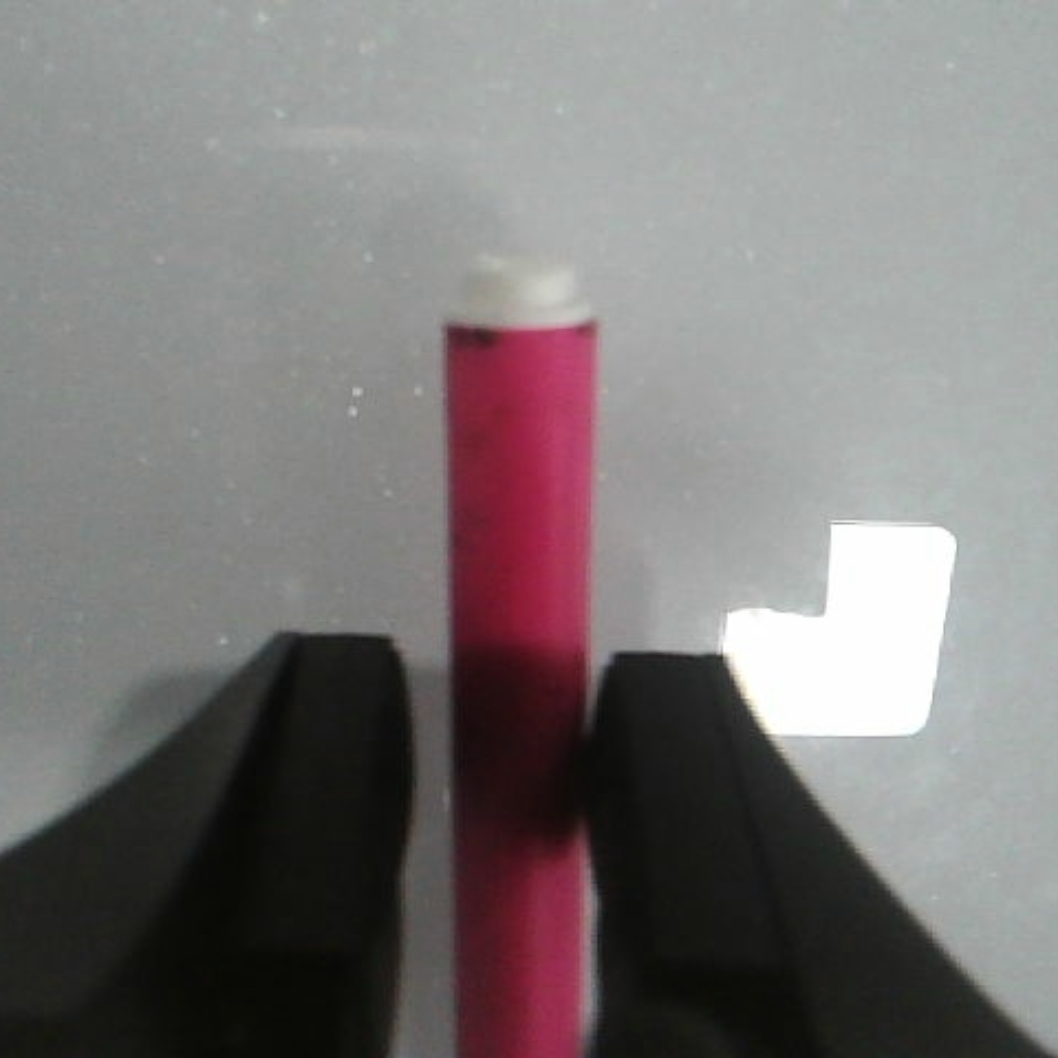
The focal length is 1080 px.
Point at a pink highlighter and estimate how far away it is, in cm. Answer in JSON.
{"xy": [519, 331], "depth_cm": 9.4}
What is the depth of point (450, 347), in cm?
9.7
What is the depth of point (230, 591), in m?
0.121
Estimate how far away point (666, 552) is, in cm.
12.5
